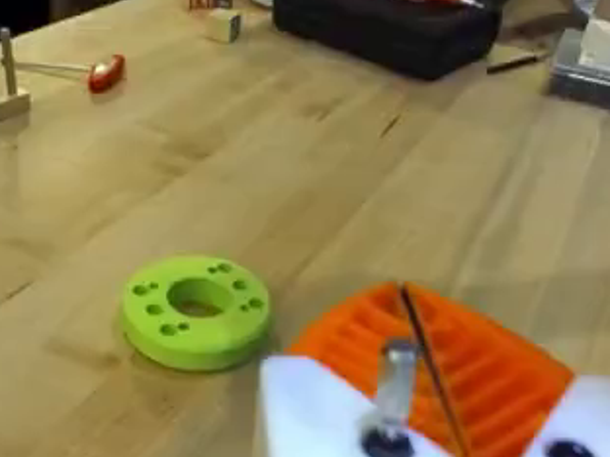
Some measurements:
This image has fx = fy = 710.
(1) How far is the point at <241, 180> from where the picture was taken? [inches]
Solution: 22.8 in.
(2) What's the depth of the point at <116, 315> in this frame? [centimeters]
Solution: 42.0 cm.
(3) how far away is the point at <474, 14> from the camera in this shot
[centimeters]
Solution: 83.9 cm.
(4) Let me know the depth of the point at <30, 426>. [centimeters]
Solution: 34.1 cm.
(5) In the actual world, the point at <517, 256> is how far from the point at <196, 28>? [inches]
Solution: 20.6 in.
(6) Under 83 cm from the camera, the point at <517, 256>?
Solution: Yes.
